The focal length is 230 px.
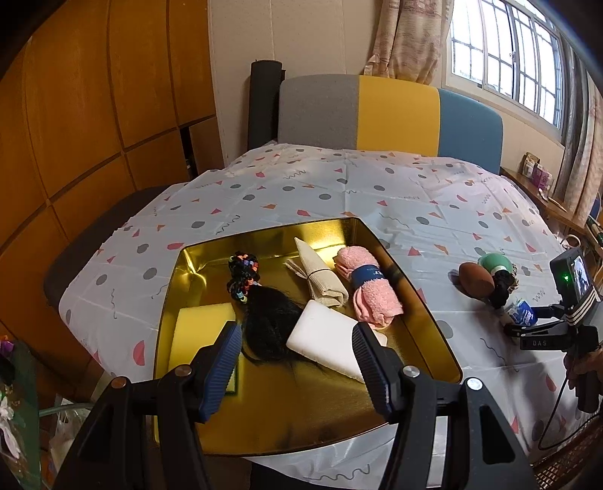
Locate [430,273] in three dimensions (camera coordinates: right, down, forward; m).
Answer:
(0.210, 0.015, 0.319)

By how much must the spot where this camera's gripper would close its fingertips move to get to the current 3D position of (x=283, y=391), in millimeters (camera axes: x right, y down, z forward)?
(-12, 95, 79)

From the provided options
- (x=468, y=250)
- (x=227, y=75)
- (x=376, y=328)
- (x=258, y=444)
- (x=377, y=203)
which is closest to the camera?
(x=258, y=444)

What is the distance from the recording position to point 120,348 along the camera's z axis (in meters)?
0.24

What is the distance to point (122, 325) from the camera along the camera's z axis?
267 mm

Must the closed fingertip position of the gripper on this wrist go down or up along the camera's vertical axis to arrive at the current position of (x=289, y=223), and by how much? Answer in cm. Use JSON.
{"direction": "up", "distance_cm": 11.0}

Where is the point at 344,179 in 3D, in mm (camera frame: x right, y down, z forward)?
(130, -225, 587)

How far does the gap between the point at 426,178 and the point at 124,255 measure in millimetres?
870

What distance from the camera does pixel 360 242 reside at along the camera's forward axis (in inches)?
13.51

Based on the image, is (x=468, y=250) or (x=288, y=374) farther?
(x=468, y=250)

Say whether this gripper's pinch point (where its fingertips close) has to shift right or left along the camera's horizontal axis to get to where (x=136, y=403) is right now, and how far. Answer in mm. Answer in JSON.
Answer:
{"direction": "left", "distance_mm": 57}

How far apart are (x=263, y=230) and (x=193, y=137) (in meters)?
1.09

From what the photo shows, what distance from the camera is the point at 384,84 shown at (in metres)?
0.75

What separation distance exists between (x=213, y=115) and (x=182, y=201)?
1022mm

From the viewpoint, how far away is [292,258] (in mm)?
328

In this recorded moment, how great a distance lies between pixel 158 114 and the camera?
770mm

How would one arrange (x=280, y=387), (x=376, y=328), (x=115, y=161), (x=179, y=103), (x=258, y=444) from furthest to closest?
(x=179, y=103)
(x=115, y=161)
(x=376, y=328)
(x=280, y=387)
(x=258, y=444)

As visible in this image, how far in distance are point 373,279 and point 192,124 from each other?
4.226 feet

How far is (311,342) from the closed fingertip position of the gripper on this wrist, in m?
0.09

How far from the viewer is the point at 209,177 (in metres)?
0.68

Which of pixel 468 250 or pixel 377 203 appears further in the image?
pixel 377 203

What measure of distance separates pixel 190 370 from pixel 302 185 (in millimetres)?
551

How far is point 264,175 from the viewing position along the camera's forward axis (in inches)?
24.33

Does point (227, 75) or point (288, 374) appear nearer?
point (288, 374)

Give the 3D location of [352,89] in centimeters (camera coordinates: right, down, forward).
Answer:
(25.0, -77.6, 79.8)

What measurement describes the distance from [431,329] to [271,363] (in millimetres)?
172

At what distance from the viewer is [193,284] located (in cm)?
32.5
